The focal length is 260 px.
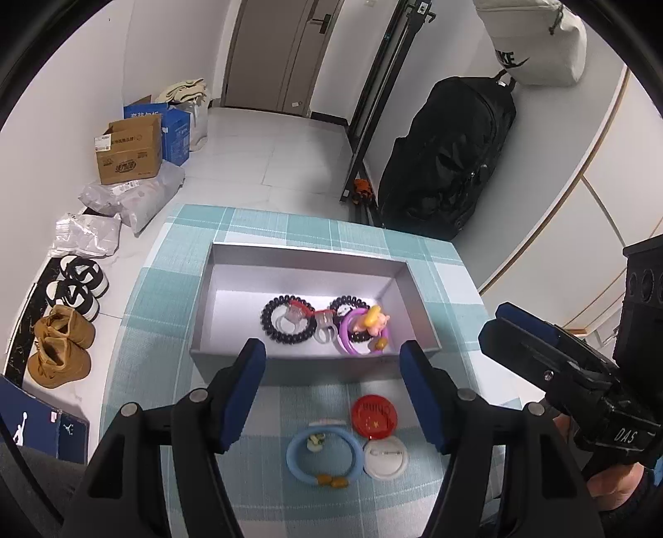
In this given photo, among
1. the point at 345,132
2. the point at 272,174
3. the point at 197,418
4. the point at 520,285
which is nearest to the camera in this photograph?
the point at 197,418

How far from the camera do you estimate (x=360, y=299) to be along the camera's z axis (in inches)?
10.61

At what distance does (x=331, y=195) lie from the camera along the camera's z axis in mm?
1197

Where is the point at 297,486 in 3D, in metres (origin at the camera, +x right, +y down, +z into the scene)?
(-0.025, 0.150, 0.141)

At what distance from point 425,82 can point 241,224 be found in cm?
97.9

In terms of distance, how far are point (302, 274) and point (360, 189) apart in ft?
3.310

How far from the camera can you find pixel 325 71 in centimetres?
165.9

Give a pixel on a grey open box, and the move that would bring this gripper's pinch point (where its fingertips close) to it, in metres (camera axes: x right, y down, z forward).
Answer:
[307, 253], offset (-0.020, -0.059, 0.083)

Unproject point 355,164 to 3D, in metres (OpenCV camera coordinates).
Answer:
(0.103, -0.492, 0.986)

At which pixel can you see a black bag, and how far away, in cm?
(448,166), 42.9 cm

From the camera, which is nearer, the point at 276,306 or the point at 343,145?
the point at 276,306

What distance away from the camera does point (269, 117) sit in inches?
70.68

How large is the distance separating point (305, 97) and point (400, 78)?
1249mm

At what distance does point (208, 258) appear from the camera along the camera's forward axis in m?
0.179

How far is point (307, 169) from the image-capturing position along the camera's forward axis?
4.304ft

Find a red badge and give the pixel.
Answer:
[375, 416]

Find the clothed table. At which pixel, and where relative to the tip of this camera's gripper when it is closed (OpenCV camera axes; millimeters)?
(174, 290), offset (-151, -27, 84)

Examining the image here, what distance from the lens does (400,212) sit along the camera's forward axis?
56.1 centimetres

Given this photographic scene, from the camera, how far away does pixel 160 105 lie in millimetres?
704

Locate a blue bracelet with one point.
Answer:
[291,453]

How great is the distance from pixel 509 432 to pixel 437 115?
575 mm

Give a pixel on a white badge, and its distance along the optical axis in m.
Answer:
(386,459), 0.168 m

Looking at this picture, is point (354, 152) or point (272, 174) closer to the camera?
point (272, 174)
